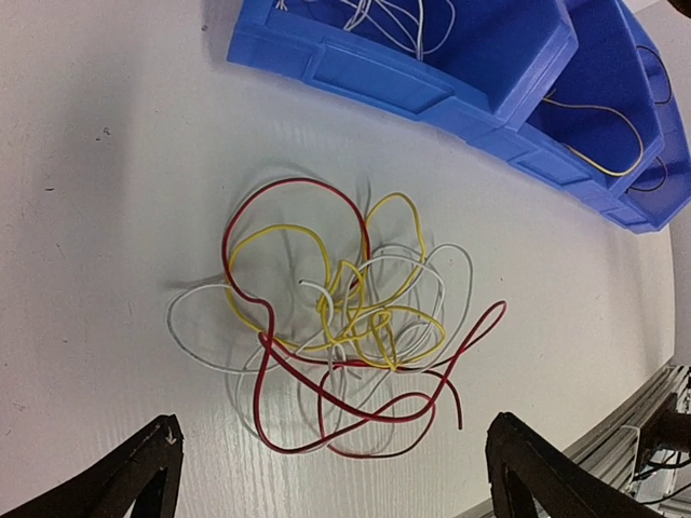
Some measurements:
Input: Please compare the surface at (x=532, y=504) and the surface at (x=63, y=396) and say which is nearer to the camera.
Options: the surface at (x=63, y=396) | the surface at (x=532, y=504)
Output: the surface at (x=532, y=504)
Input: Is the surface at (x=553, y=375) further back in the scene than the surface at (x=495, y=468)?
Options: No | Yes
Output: Yes
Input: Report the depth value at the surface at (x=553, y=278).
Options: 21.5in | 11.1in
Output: 11.1in
